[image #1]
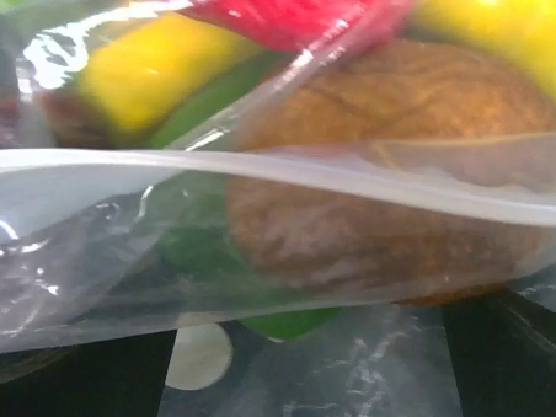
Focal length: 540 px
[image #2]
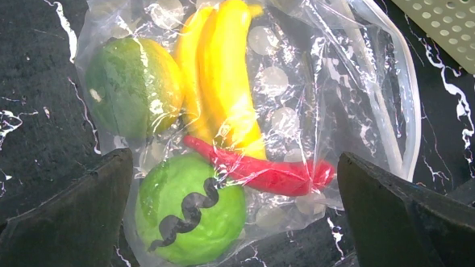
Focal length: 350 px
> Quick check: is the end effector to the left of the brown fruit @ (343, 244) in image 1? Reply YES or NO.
YES
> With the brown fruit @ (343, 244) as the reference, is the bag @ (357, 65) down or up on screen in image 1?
up
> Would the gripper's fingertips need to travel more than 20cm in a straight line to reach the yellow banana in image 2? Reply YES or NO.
NO
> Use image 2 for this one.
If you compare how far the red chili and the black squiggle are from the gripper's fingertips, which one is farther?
the red chili
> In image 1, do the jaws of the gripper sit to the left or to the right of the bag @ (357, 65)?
left
